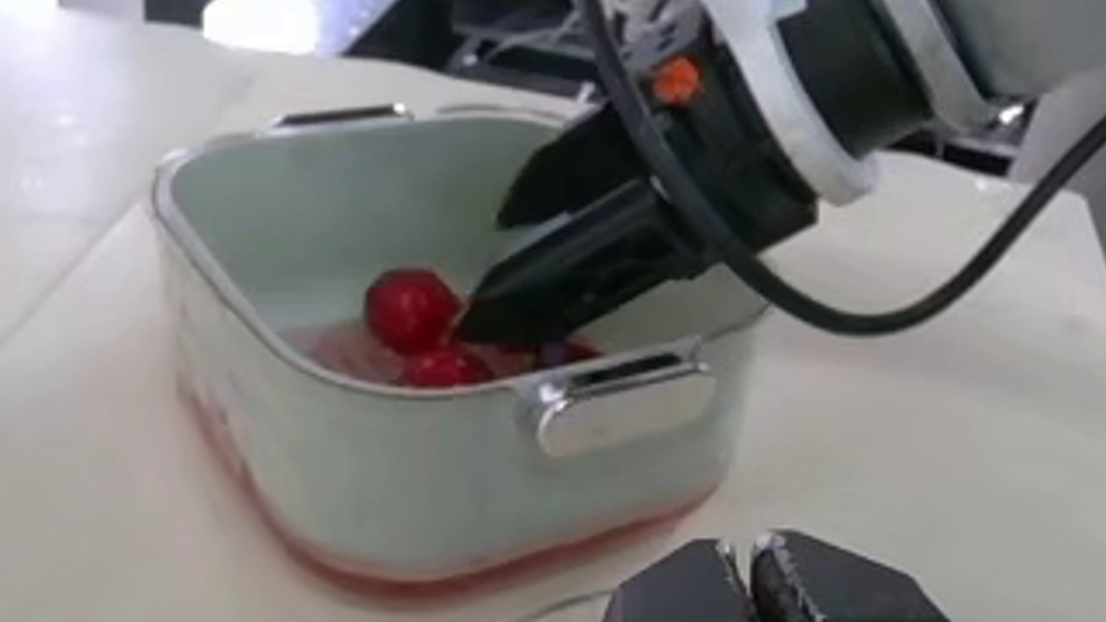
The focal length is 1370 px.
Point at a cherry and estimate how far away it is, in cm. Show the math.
Position in the image: (416, 309)
Edge pixels: (379, 277), (445, 343)
Span in the image = √((445 − 379)² + (343 − 277)²) = 93 px
True span ≈ 2.8 cm
Depth = focal length × true span / span in the image = 1370 × 2.8 / 93 = 41.2 cm
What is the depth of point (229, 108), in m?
0.586
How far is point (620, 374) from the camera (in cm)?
32.5
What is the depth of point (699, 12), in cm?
31.5
